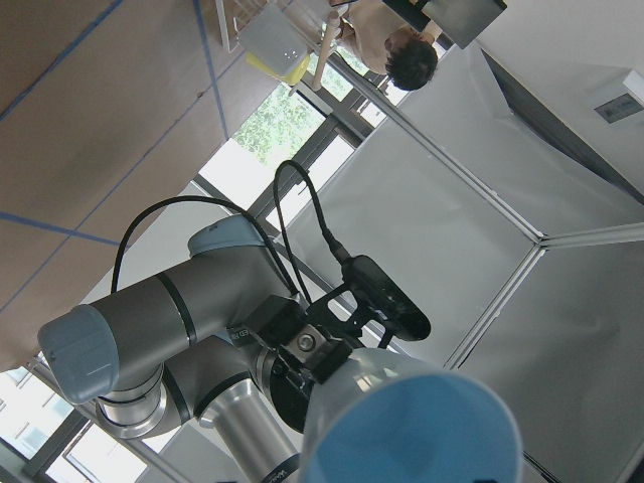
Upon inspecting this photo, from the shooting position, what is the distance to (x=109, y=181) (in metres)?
0.853

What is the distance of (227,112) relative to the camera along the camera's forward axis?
3.770 feet

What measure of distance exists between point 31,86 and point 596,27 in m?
2.534

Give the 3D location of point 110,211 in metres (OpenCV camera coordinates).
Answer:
(-0.434, -0.066, 0.956)

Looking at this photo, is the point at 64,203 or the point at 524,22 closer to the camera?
the point at 64,203

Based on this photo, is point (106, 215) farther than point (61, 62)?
Yes

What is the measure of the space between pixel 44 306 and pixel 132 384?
725 mm

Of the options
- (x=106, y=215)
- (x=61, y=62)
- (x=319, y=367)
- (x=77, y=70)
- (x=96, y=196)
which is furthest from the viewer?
(x=106, y=215)

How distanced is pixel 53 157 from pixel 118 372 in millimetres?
375

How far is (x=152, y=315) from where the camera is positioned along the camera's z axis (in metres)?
0.431

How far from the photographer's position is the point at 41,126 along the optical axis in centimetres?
56.9

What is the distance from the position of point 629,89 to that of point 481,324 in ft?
5.530

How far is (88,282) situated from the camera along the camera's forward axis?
1.169m

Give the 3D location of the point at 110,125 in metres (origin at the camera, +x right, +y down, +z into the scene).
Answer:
(-0.321, -0.180, 0.708)

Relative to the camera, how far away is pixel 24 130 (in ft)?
1.791

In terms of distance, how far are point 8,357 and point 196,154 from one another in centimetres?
64.0

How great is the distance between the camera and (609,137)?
2.779m

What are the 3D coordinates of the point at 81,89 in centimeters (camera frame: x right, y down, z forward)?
(-30.2, -19.4, 58.5)

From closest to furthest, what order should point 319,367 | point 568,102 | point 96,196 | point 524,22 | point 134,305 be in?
point 319,367
point 134,305
point 96,196
point 524,22
point 568,102

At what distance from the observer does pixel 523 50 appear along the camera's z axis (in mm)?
2691

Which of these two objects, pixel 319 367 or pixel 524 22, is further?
pixel 524 22

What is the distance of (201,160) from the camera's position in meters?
1.257

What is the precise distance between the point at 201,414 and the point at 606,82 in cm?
271.0
